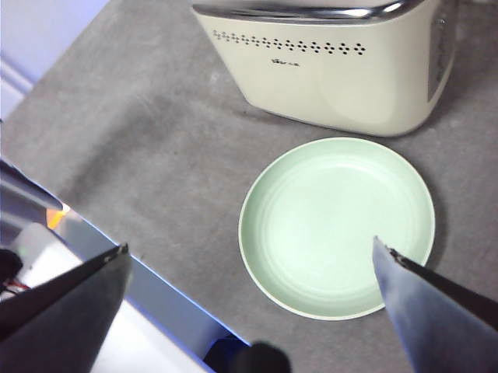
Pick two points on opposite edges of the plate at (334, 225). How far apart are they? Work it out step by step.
Physical size ≈ 20.0 cm
Opposite edges: (267, 296), (403, 157)
Apparent size = √((403 - 267)² + (296 - 157)²) = 194 px
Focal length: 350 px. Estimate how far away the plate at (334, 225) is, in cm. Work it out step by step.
Distance from the camera = focal length × physical size / apparent size = 350 × 20.0 / 194 = 36.1 cm
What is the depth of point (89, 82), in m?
0.699
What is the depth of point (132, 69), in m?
0.666
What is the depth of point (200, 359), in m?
0.374
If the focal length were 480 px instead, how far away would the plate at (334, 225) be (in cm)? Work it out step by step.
Distance from the camera = focal length × physical size / apparent size = 480 × 20.0 / 194 = 49.5 cm
